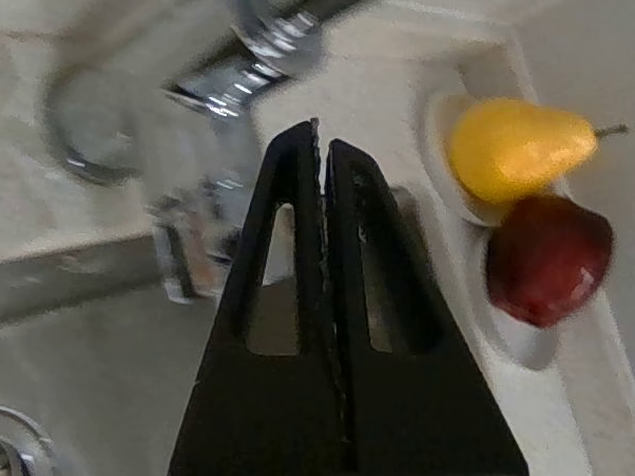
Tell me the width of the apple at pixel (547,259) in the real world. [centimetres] 7.5 cm
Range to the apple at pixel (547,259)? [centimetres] 44.0 cm
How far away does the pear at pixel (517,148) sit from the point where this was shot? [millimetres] 461 mm
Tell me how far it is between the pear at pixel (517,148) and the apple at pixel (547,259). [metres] 0.076 m
